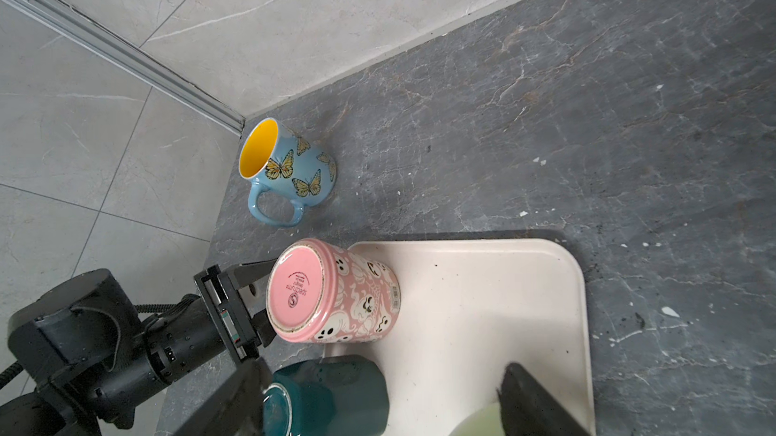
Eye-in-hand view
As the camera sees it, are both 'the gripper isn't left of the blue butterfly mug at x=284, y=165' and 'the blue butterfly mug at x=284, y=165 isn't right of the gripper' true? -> yes
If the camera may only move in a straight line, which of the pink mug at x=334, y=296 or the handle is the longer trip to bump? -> the handle
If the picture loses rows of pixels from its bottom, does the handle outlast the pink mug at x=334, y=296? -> yes
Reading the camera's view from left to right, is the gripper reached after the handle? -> yes
